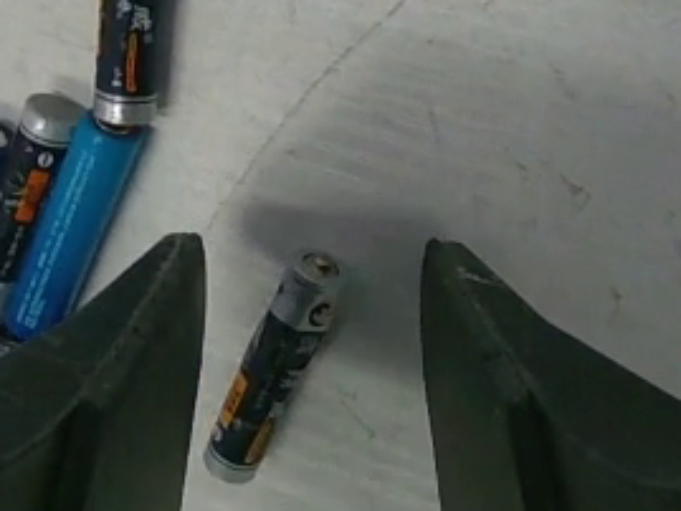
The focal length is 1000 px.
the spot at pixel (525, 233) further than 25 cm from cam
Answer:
no
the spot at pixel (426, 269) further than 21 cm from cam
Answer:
no
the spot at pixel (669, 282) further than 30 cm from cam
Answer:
no
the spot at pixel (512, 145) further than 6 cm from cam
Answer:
yes
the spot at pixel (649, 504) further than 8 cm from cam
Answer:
no
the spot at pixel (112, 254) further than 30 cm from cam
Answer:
no
